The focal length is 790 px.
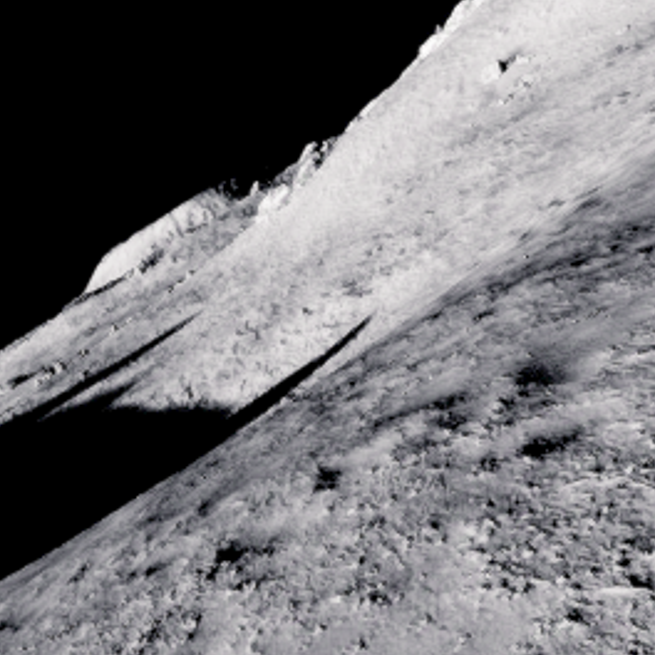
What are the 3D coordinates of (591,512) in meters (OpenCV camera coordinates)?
(1.30, 0.93, 3.85)

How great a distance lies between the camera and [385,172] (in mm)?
73770

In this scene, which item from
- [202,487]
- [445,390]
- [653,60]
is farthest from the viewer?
[653,60]

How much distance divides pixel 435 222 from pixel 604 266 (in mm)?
38927

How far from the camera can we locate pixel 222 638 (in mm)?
4746

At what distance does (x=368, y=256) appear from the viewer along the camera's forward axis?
5168cm

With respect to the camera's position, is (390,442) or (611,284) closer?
(390,442)

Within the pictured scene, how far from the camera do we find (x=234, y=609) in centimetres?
511

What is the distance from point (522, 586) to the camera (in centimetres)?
355

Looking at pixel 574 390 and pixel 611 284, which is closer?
pixel 574 390

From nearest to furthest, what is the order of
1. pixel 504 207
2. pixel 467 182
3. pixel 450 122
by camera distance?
pixel 504 207 → pixel 467 182 → pixel 450 122

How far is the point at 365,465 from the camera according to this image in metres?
6.46

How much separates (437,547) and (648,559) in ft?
4.48

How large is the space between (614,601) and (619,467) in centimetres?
114

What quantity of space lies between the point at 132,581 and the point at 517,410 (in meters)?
4.05

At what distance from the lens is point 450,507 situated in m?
4.79

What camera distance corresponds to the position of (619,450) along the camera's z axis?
4.30 m

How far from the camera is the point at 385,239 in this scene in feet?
172

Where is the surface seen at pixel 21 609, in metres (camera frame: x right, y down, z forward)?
(-3.69, 3.40, 9.04)

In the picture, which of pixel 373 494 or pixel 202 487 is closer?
pixel 373 494

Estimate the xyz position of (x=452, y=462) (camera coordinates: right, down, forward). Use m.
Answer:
(0.87, 0.97, 5.47)

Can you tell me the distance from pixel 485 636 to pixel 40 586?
7940 mm

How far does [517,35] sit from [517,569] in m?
74.7
